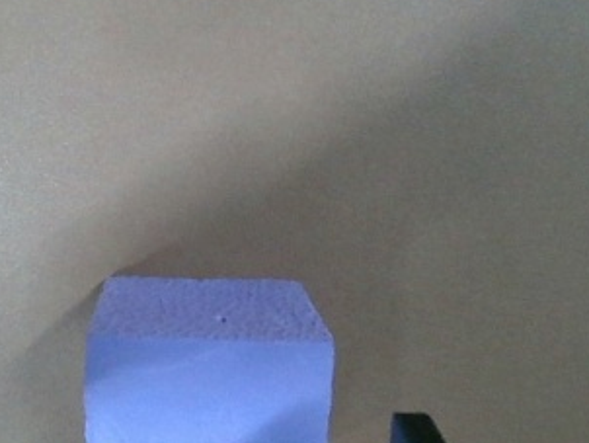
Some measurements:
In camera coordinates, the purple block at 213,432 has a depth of 185 millimeters.
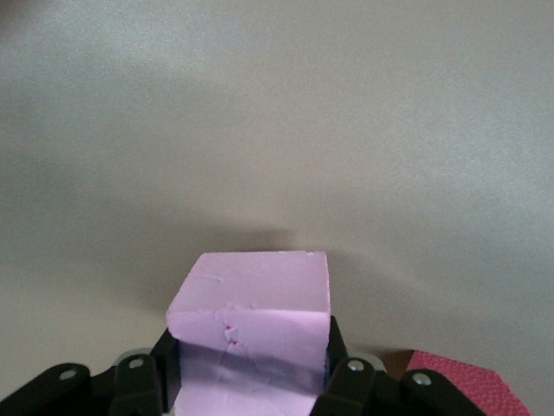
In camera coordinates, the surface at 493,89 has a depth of 191 millimeters.
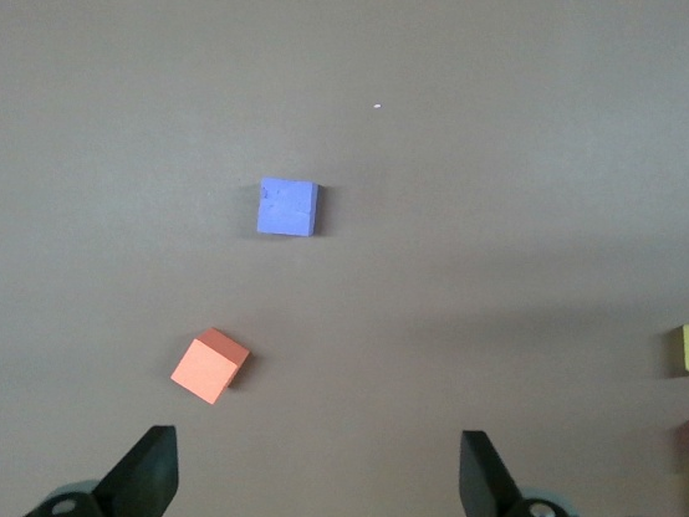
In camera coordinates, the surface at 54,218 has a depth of 618 millimeters.
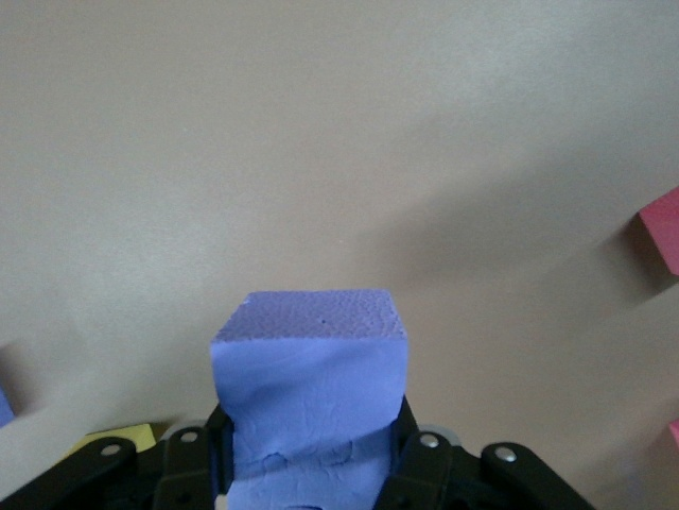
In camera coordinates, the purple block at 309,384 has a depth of 124 millimeters.
